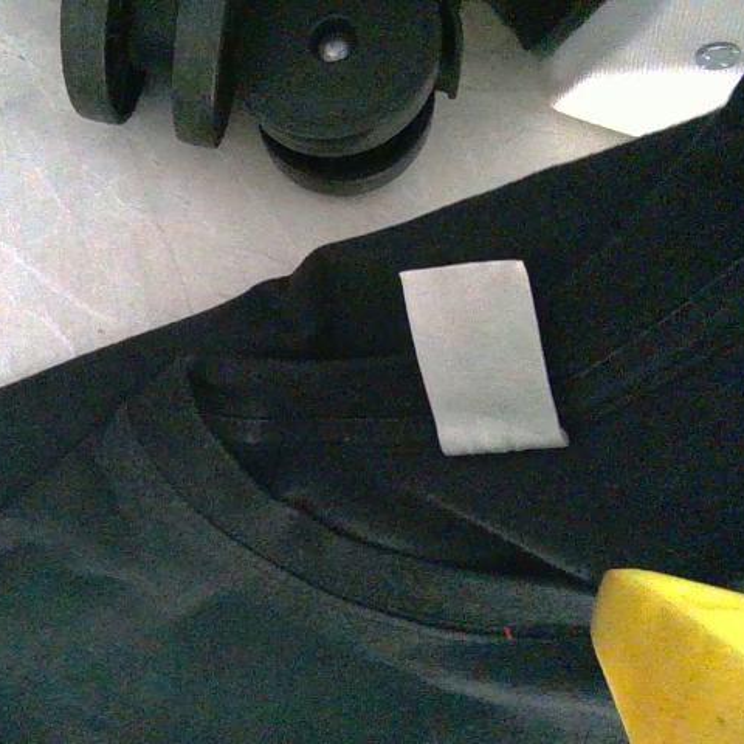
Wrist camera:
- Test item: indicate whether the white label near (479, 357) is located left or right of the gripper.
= right
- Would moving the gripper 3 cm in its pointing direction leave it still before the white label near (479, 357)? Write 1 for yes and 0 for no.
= 1
